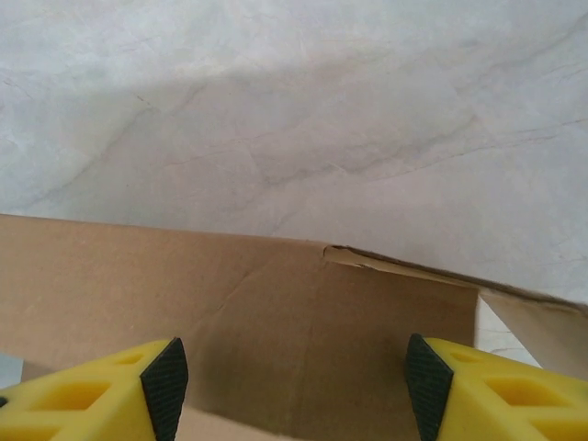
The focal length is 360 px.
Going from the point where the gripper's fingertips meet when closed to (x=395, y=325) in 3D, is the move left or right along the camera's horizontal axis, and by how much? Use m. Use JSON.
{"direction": "right", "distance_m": 0.028}

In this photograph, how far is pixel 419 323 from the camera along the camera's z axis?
9.9 cm

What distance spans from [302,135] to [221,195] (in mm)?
81

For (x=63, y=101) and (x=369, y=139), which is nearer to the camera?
(x=369, y=139)

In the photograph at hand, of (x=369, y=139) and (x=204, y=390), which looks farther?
(x=369, y=139)

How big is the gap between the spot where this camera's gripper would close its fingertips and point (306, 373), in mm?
7

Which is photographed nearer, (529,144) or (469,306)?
(469,306)

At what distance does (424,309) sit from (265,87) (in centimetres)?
24.0

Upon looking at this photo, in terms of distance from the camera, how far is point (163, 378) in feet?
0.260

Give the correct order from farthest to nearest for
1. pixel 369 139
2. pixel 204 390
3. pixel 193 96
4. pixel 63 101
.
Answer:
1. pixel 63 101
2. pixel 193 96
3. pixel 369 139
4. pixel 204 390

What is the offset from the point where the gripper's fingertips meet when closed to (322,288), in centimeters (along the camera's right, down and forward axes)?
(0.8, -1.6, 0.9)

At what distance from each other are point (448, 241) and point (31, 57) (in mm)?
455

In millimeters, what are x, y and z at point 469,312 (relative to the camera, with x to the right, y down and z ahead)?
(50, 25, 99)

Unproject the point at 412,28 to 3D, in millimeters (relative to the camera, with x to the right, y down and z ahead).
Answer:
(89, -140, 258)

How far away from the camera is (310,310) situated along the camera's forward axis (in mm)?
100

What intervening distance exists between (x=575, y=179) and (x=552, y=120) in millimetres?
39

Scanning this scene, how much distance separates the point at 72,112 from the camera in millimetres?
359

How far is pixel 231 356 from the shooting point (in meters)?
0.100

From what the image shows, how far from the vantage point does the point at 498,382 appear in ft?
0.223

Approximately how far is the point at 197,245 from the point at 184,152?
211 millimetres

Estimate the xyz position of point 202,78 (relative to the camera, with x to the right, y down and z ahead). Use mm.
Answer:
(-76, -124, 312)

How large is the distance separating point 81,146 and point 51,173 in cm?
4.4

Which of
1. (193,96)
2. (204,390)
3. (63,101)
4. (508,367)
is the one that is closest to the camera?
(508,367)

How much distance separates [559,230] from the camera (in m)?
0.217

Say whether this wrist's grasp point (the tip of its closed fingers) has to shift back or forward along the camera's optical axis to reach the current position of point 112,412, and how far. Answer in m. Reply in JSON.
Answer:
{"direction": "back", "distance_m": 0.034}

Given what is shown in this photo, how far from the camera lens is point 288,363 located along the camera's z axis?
9.5 cm

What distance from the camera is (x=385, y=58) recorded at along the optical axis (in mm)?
262
